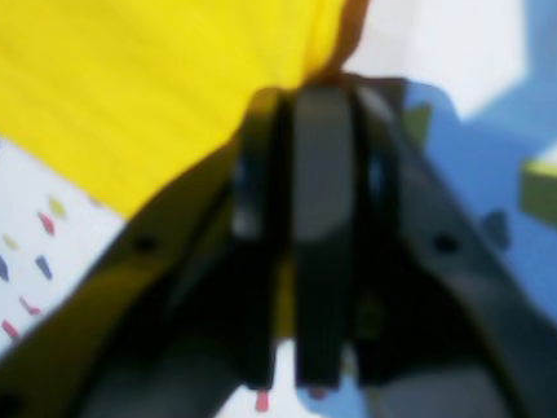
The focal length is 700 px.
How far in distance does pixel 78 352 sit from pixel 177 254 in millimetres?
19

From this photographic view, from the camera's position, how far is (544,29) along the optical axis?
8.4 cm

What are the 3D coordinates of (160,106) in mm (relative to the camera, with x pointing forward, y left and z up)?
(136, 22, 20)

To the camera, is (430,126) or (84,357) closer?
(84,357)

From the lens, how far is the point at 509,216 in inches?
3.85

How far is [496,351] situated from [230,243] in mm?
36

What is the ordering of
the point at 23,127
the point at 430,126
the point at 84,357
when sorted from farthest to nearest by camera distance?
the point at 23,127 → the point at 430,126 → the point at 84,357

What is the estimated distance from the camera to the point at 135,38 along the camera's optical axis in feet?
0.435

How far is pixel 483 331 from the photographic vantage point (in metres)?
0.070

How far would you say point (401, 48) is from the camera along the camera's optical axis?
0.098m

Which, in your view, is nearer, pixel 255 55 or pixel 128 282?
pixel 128 282

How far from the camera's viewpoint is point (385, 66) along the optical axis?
0.099 metres

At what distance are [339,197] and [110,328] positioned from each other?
3.1 centimetres

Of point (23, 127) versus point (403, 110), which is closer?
point (403, 110)

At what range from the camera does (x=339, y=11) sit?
3.88 inches

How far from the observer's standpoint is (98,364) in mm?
70

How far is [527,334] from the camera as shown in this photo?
70 millimetres

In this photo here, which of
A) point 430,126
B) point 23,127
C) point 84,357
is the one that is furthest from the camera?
point 23,127

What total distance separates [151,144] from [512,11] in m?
0.080

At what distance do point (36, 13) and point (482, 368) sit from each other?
12.3cm

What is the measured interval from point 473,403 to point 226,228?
38 millimetres

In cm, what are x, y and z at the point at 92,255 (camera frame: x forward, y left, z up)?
(18.3, 4.7, -1.2)

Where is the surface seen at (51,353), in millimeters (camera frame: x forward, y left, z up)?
(70, 22, -14)
